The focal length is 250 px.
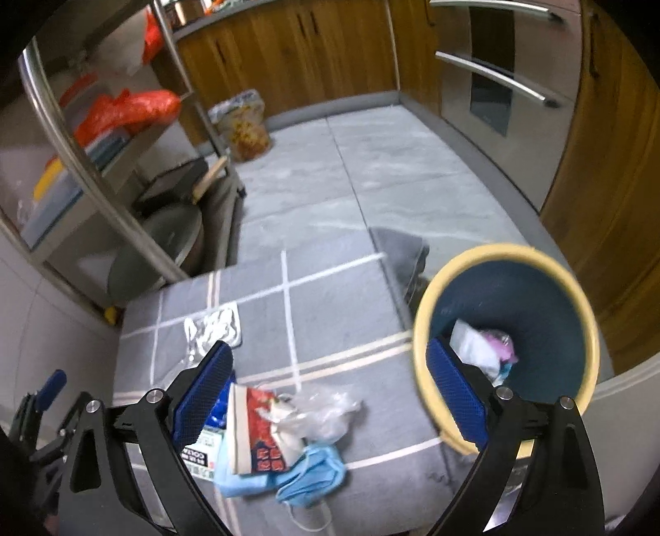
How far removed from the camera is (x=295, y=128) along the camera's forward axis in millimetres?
1217

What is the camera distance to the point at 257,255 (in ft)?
2.376

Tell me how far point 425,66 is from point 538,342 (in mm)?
1048

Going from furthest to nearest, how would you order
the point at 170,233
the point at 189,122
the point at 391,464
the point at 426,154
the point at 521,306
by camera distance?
the point at 189,122 → the point at 426,154 → the point at 170,233 → the point at 521,306 → the point at 391,464

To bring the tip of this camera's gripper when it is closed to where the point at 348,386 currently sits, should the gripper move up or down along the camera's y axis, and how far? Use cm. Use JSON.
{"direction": "down", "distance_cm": 8.9}

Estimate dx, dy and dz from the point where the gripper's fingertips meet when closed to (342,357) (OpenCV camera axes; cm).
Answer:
(1.3, 6.0, 15.1)

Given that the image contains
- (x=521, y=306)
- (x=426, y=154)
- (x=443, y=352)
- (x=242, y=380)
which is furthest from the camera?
(x=426, y=154)

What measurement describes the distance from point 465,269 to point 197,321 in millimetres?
379

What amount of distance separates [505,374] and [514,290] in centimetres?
15.4

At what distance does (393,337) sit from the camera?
0.916 feet

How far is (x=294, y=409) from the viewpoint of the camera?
208 mm

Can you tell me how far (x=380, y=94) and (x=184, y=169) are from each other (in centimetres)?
108.5

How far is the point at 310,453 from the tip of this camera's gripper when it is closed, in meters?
0.155

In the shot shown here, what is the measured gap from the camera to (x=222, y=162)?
67.2 cm

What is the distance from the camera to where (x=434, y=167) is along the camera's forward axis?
0.806 meters

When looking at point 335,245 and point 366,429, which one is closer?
point 366,429

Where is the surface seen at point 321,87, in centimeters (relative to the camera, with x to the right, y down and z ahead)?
(-4.9, -96.1, 106.6)

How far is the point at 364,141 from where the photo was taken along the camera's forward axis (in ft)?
3.236

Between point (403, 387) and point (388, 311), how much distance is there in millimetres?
94

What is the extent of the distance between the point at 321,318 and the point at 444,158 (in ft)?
2.735

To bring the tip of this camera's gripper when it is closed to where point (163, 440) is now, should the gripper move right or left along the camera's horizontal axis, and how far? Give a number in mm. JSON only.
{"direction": "left", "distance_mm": 46}

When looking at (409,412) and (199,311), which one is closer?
(409,412)

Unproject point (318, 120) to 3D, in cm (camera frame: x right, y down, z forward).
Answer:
(-6.8, -83.7, 122.1)

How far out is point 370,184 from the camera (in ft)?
2.645

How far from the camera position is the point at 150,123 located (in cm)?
34.8

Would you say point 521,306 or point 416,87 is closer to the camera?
point 521,306

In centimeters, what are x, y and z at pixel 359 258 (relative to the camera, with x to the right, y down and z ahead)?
(3.9, -2.0, 35.0)
